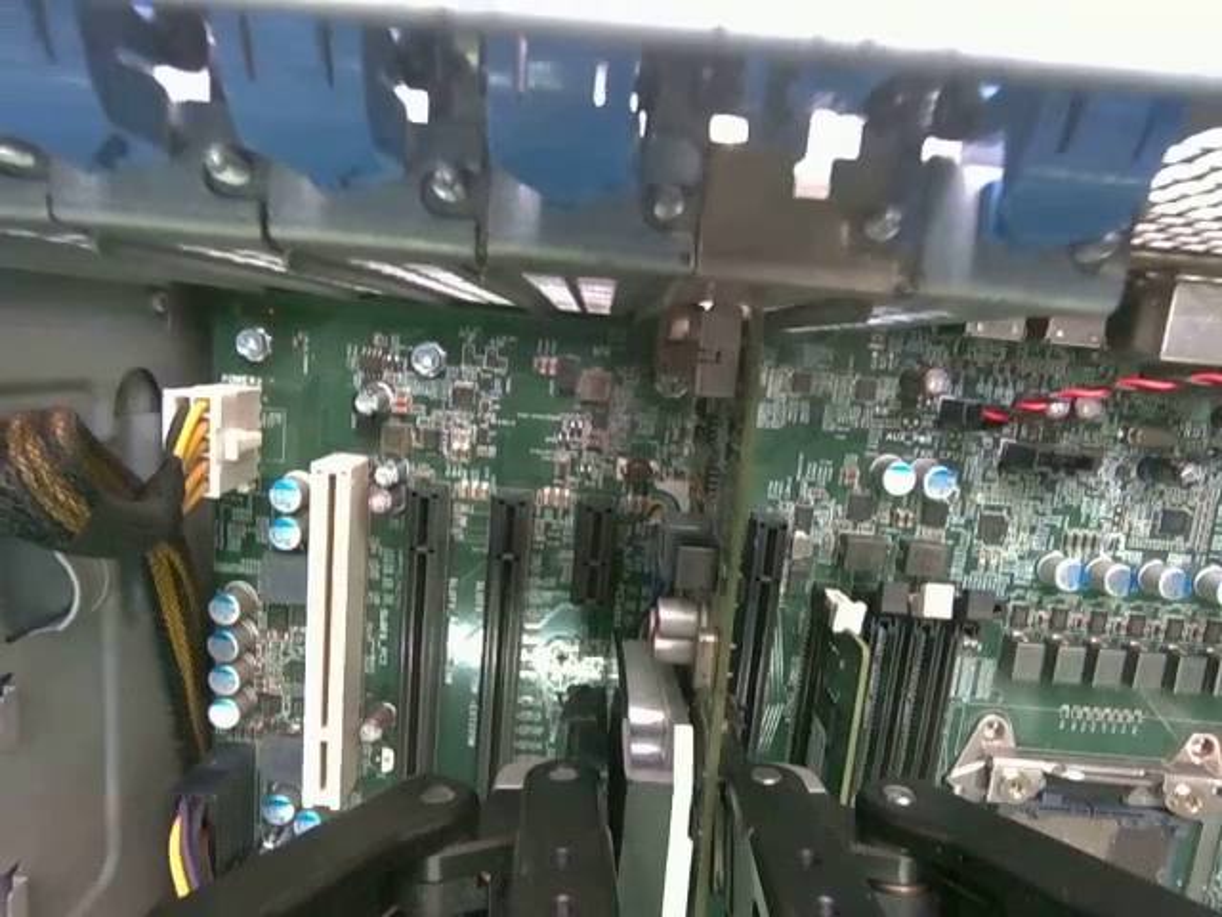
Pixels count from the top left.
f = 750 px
1. Planning a pinch grasp on the white strip at 337,631: how wide is it? [cm]
The physical width of the white strip at 337,631 comes out to 1.4 cm.
2. How long is the white strip at 337,631 physically? [cm]
The length of the white strip at 337,631 is about 8.7 cm.
3. For the gpu at 659,765 and the green motherboard at 497,402, which is farther from the camera?
In this photo, of the gpu at 659,765 and the green motherboard at 497,402, the more distant one is the green motherboard.
